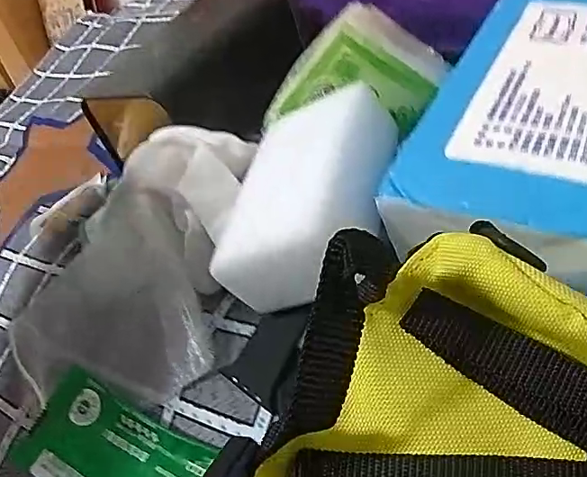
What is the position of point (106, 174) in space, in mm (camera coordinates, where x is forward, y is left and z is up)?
(347, 124, 43)

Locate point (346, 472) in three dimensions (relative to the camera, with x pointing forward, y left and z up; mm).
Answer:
(103, -9, -46)

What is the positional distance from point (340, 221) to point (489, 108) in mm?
66

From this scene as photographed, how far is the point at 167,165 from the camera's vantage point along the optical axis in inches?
9.60

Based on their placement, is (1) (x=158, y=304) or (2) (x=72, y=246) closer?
(1) (x=158, y=304)

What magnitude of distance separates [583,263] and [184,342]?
155 millimetres

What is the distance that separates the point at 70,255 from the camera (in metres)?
0.303

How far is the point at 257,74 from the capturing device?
1.012ft

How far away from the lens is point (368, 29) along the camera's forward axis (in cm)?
20.6

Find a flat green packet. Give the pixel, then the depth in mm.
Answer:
(116, 442), 208 mm

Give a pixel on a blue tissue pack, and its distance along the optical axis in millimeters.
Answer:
(550,118), 166 millimeters

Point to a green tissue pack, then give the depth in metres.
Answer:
(360, 65), 0.209 metres

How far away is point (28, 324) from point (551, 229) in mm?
236

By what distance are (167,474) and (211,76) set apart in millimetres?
190

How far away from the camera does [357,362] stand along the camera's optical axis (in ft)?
0.381

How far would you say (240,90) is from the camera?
0.985 ft

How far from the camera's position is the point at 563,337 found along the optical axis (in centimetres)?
10.3

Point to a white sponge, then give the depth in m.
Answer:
(307,189), 0.180 m

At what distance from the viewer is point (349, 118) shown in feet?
0.632

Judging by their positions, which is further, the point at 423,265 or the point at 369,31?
the point at 369,31

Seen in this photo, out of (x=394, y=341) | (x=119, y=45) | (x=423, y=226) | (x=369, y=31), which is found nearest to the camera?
(x=394, y=341)
